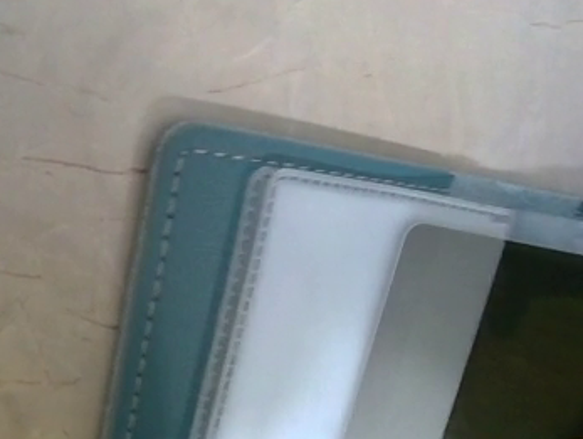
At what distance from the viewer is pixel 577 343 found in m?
0.138

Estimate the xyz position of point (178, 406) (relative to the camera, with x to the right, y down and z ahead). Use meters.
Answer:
(-0.017, 0.028, 0.098)

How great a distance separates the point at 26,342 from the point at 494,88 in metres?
0.094

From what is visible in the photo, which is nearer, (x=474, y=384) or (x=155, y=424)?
(x=155, y=424)

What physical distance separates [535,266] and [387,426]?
41 millimetres

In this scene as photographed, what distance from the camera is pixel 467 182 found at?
129 millimetres

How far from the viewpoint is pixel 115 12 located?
8.1 cm

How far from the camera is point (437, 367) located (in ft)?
0.409

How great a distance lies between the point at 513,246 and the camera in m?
0.127

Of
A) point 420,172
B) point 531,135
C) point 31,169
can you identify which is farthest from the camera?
point 531,135

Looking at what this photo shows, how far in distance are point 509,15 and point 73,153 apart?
85mm

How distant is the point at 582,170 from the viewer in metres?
0.155

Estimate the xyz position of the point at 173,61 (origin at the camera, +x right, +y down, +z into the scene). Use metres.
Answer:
(-0.016, -0.021, 0.087)

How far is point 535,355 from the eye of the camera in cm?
13.4

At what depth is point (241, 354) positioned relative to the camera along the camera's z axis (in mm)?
102

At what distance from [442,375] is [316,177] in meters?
0.048

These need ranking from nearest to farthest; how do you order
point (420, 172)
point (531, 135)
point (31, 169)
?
point (31, 169), point (420, 172), point (531, 135)

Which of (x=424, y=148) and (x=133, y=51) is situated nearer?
(x=133, y=51)

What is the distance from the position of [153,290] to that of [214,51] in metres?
0.034

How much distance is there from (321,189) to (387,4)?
0.101 feet

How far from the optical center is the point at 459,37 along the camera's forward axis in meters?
0.120

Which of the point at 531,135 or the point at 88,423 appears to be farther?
the point at 531,135

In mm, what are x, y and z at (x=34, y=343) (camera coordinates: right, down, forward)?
(-34, 17, 84)
